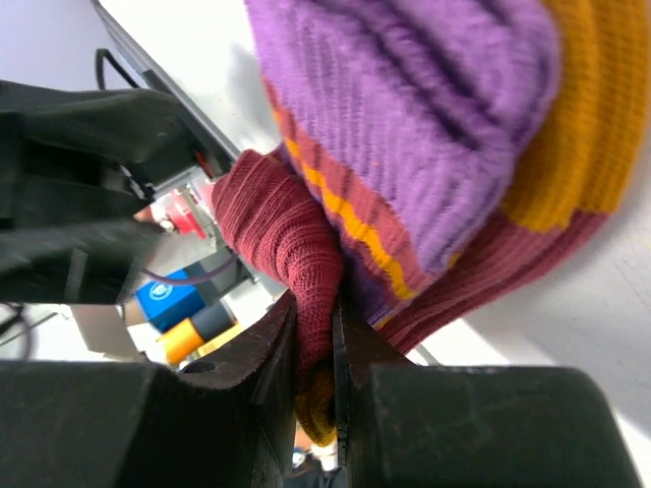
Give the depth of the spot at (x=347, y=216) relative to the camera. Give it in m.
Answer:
0.113 metres, roughly.
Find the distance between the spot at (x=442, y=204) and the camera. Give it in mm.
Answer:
78 millimetres.
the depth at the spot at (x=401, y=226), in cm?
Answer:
It's 9.4 centimetres away.
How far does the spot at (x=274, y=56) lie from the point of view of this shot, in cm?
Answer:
It's roughly 10.0 centimetres from the lens.
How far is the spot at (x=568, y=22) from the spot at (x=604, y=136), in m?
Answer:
Best guess: 0.020 metres.
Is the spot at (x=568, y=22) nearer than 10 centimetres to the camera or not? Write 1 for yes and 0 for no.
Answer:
1
